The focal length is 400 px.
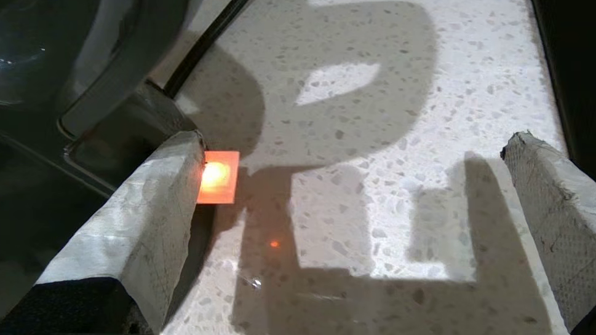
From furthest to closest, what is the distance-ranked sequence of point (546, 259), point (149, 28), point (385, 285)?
point (385, 285)
point (546, 259)
point (149, 28)

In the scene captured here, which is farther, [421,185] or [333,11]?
[333,11]

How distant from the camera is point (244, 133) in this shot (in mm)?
180

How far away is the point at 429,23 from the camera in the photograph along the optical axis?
7.28 inches

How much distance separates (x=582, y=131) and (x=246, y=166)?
0.132m

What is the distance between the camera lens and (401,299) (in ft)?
0.442

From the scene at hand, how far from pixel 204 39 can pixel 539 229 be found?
0.564 ft

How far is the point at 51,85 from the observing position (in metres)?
0.074

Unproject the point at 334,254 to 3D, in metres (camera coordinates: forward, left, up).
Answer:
(0.147, -0.014, -0.032)

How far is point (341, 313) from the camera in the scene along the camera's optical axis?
13.7 cm

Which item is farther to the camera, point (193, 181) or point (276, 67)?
point (276, 67)

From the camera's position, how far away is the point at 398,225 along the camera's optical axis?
0.479 feet

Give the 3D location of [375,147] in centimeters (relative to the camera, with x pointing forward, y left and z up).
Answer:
(16.2, -3.2, 0.9)

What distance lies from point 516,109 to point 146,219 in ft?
0.468

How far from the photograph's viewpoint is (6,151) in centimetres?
8.6

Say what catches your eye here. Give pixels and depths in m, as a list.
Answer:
- counter (370,94): 0.174 m

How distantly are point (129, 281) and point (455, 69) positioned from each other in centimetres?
15.2

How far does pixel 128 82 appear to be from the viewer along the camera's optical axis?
7.5 centimetres
